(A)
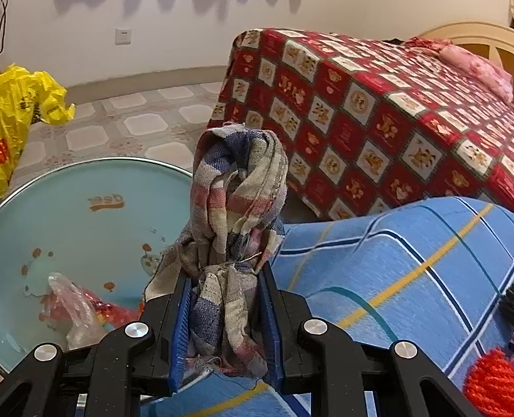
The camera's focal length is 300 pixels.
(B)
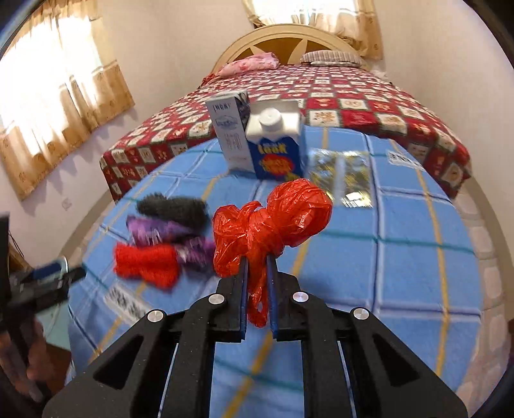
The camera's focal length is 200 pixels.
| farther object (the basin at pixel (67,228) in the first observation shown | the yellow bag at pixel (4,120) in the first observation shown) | the basin |
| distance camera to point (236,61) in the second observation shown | 169.1 centimeters |
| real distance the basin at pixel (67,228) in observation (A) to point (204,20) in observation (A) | 171.9 centimeters |
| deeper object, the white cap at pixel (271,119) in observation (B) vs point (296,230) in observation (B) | the white cap at pixel (271,119) in observation (B) |
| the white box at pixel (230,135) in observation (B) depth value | 29.1 centimeters |
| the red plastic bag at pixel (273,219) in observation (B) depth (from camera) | 11.7 centimeters |
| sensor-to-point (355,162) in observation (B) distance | 27.3 centimeters |
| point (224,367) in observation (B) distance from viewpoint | 13.0 centimeters |
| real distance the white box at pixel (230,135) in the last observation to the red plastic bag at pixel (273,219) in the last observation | 21.7 centimeters |
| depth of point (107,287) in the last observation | 20.4 centimeters |
